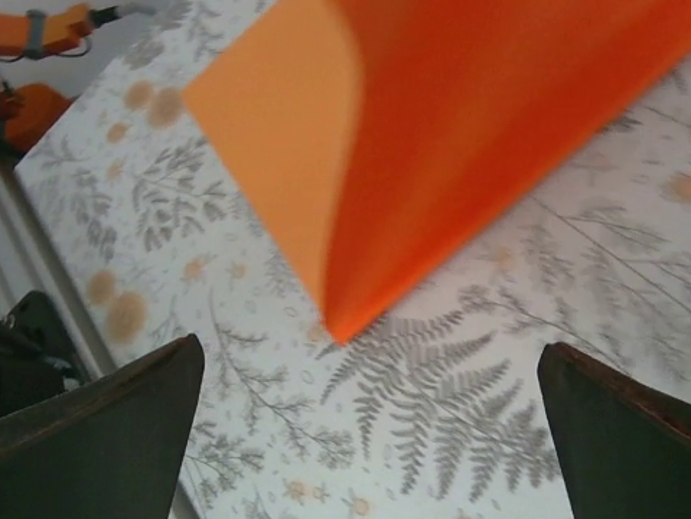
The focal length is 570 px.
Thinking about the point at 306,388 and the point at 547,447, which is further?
the point at 306,388

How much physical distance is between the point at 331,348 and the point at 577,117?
0.20 metres

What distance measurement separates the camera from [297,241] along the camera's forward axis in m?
0.39

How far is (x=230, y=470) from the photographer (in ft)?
1.16

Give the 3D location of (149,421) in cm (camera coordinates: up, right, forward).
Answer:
(-3.4, -4.1, 11.8)

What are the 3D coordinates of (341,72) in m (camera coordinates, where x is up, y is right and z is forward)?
(0.135, -0.003, 0.416)

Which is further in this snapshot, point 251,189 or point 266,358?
point 251,189

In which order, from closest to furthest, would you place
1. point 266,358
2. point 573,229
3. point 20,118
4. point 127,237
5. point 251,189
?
1. point 573,229
2. point 266,358
3. point 251,189
4. point 127,237
5. point 20,118

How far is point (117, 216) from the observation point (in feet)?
1.55

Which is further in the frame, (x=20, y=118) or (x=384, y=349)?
(x=20, y=118)

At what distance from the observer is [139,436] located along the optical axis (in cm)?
11.3

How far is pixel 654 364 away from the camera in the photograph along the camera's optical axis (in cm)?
27.1

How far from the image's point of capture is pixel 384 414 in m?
0.32

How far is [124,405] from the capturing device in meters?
0.11

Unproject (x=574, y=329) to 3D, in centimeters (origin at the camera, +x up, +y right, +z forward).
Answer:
(-3.7, 12.1, 29.3)

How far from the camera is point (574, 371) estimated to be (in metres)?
0.12

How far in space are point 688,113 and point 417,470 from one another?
9.69 inches

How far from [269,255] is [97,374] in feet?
0.52

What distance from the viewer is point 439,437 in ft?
1.00

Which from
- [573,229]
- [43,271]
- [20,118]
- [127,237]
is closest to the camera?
[573,229]

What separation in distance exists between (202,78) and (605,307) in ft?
1.19

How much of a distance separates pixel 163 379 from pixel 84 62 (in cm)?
57.5

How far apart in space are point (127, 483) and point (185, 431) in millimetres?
32
